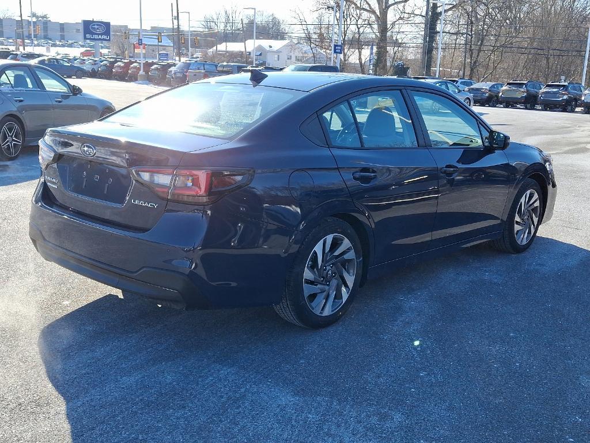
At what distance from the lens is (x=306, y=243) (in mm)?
3805

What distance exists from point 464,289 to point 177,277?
2.61m

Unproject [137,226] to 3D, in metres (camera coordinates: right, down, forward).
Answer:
(-0.87, 0.03, 3.50)

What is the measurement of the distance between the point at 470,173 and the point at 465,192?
162mm

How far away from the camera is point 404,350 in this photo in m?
3.88

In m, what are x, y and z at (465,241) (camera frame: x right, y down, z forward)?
(1.44, 0.17, 5.31)

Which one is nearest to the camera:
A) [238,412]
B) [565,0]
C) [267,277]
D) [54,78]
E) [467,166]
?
[238,412]

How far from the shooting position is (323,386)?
3391 mm

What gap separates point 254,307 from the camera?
3.77 meters

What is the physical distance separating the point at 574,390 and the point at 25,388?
9.63 feet

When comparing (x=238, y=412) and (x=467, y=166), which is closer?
(x=238, y=412)

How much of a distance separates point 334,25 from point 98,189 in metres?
54.4

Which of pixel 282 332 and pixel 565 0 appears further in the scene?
pixel 565 0

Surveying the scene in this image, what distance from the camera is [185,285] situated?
341 centimetres

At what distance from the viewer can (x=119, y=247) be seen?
11.6 feet

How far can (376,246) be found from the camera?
437 centimetres

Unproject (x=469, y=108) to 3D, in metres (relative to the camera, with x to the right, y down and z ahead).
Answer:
(1.52, -0.99, 5.50)

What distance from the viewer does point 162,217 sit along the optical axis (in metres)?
3.40

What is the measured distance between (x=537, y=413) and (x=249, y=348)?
1.65 meters

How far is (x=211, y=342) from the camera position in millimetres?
3883

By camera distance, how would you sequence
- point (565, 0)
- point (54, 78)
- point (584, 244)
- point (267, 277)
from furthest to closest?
1. point (565, 0)
2. point (54, 78)
3. point (584, 244)
4. point (267, 277)

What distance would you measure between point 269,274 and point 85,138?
1355 mm

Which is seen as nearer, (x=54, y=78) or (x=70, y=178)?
(x=70, y=178)
